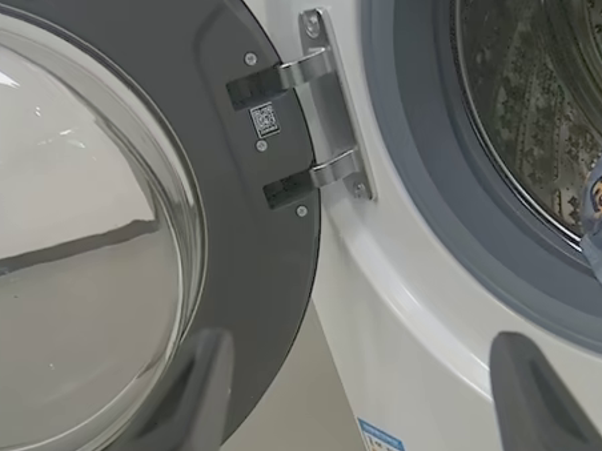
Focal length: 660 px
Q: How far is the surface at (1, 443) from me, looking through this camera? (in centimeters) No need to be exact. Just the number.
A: 43
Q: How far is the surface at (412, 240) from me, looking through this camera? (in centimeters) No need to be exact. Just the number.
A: 48
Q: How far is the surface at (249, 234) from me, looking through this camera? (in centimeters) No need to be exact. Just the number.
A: 46
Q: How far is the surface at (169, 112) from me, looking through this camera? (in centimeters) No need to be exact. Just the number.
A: 43
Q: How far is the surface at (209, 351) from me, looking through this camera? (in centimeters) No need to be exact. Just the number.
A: 10
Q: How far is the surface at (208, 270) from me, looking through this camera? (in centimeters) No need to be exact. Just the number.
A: 45
